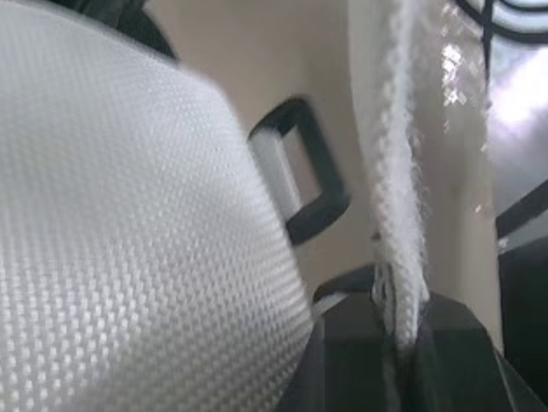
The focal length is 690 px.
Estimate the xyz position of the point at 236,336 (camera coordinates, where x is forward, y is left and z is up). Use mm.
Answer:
(88, 5, -17)

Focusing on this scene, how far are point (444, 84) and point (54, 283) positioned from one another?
0.28 m

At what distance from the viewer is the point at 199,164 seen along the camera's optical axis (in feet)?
0.39

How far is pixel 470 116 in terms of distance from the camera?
1.069 feet

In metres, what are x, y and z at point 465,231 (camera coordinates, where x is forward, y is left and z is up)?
(0.276, -0.078, -0.010)

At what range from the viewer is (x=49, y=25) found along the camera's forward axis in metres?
0.13

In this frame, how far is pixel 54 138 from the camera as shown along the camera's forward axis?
0.336ft

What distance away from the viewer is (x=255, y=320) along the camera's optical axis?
3.62 inches

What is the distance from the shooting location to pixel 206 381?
82 millimetres

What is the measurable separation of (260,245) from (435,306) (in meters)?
0.04

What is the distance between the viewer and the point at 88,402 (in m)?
0.07

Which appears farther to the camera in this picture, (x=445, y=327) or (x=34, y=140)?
(x=34, y=140)

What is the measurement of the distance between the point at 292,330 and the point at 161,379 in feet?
0.07

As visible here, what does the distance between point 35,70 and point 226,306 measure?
0.05 m

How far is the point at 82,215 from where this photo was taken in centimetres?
9.2
